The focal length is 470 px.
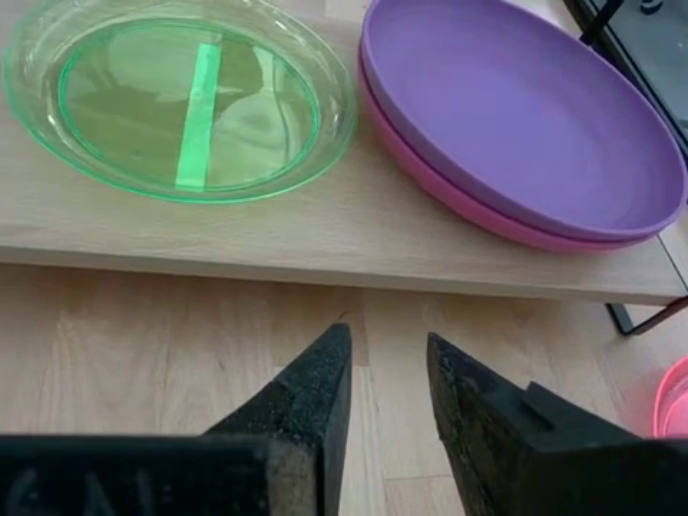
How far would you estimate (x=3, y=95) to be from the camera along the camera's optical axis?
7.68 inches

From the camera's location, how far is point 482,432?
73mm

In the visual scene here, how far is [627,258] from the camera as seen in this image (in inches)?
9.90

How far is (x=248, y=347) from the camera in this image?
0.693ft

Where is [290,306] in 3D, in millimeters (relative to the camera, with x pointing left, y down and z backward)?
(26, 24, -229)

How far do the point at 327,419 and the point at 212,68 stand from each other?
22.3 cm

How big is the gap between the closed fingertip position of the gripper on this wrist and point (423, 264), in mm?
104

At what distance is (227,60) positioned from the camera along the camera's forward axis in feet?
0.812

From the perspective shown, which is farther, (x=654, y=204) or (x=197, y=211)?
(x=654, y=204)

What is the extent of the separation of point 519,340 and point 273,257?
15.0cm

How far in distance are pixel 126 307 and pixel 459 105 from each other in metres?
0.206

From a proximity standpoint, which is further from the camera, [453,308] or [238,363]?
[453,308]

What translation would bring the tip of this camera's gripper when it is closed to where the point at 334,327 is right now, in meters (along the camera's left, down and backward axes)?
(0.011, -0.003, 0.004)

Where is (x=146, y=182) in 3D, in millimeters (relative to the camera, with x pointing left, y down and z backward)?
(81, -31, -190)

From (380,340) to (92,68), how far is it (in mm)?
190

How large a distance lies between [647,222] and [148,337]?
0.240 meters

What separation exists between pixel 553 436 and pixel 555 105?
0.946ft

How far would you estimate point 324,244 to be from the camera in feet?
0.656

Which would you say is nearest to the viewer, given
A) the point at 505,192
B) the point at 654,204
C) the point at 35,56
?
the point at 505,192

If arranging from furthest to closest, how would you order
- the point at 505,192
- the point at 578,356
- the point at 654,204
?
1. the point at 578,356
2. the point at 654,204
3. the point at 505,192

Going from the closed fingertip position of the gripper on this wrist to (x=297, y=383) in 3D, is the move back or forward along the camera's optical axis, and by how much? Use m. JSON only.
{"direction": "back", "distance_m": 0.034}

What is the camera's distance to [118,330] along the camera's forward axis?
19.9cm

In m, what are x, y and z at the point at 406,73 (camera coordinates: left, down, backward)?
(-0.035, -0.102, -0.260)

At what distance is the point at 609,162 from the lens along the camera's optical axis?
27.4 cm

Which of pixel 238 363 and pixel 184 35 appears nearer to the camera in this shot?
pixel 238 363

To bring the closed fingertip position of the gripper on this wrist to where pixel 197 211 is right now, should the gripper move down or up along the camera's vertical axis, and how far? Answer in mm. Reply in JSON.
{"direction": "up", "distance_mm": 38}

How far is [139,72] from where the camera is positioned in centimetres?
22.5
